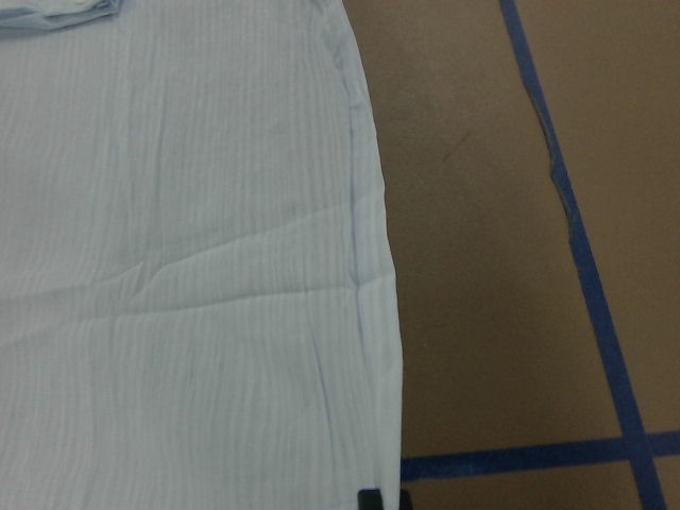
How far is the spot at (456, 165) from me, looking through this camera? In centimeters, please. Use a full sentence. The z-distance from the camera to the spot at (456, 165) is 27.8 cm.
Calculate the distance from the spot at (475, 350) to the spot at (447, 413). In centimeters, please. Use a full sentence. The straight-line distance between the spot at (475, 350) and the spot at (447, 413) is 3.3 cm.
Estimate the distance between the camera and the spot at (414, 495). In centimeters, please. Use a full sentence. The distance between the lens and the spot at (414, 495) is 21.8 cm.
Depth estimate for the spot at (447, 413), please. In centimeters, please. Use a full sentence. Seen from the camera, the spot at (447, 413) lies at a depth of 22.9 cm.
Relative to the camera, is the spot at (556, 479) farther off than the spot at (500, 205)? No.
